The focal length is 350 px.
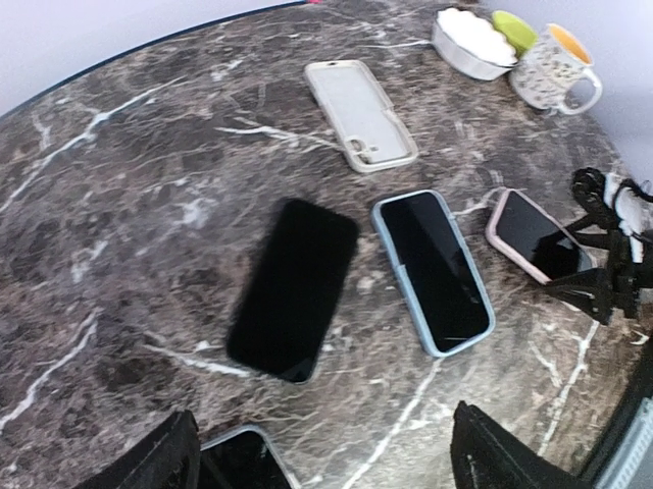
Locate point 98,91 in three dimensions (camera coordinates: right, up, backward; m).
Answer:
(-0.246, 0.173, -0.312)

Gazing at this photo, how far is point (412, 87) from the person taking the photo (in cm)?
39.8

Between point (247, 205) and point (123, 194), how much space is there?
11.6 centimetres

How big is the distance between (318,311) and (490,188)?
24.6cm

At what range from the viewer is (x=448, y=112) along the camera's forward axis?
0.395 meters

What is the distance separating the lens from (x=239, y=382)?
0.249 meters

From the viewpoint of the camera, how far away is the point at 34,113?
28.8 cm

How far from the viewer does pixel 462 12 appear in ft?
1.435

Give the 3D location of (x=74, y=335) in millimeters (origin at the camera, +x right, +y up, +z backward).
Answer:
(-198, -73, -232)

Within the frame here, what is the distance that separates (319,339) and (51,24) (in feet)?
1.443

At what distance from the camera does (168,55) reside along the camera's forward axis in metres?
0.346

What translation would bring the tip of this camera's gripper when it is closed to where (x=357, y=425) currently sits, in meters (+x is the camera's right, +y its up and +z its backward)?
(0.029, -0.090, -0.162)

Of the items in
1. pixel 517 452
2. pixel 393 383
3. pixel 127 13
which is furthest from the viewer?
pixel 127 13

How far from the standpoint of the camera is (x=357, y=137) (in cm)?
34.5

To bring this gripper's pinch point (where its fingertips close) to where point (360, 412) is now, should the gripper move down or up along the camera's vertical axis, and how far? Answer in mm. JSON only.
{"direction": "down", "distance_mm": 79}

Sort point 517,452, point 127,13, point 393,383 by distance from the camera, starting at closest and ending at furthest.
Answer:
point 517,452, point 393,383, point 127,13

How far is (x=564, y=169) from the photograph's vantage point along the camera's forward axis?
41.6 centimetres

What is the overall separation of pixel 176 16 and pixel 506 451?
51.1 cm

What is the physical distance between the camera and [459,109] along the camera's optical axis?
15.86 inches

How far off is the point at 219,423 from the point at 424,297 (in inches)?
7.76

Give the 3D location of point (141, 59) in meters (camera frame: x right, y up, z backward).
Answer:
(-0.209, 0.220, -0.337)

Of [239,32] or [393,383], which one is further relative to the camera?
[239,32]

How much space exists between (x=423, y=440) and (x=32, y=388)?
0.336m

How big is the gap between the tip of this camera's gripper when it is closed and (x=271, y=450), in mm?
168

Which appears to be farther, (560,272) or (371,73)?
(371,73)

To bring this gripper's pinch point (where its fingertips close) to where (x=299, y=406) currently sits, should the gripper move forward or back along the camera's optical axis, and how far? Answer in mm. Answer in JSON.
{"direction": "forward", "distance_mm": 159}

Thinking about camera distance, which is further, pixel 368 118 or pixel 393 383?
pixel 368 118
